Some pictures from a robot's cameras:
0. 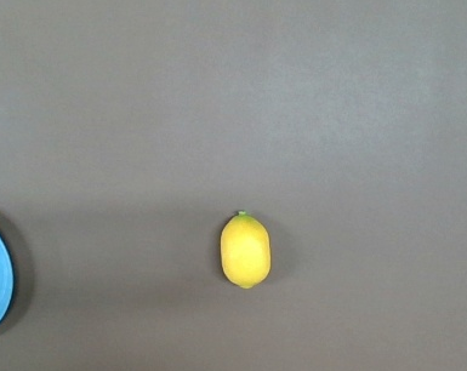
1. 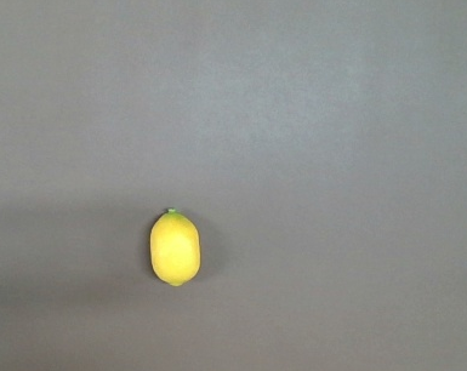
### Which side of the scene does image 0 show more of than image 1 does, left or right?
left

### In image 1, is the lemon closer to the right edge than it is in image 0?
no

